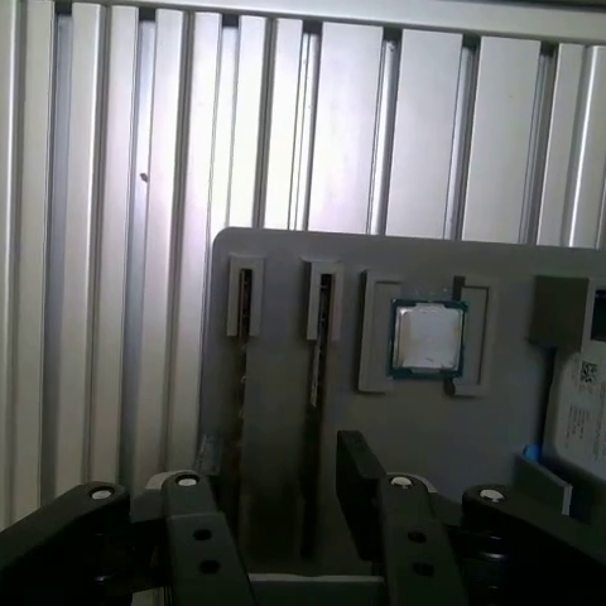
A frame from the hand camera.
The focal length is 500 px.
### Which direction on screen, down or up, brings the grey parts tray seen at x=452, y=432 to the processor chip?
Up

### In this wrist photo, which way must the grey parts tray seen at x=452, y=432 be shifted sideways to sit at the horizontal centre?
Left

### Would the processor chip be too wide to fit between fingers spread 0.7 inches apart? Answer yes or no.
Yes

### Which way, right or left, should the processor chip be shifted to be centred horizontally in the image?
Left

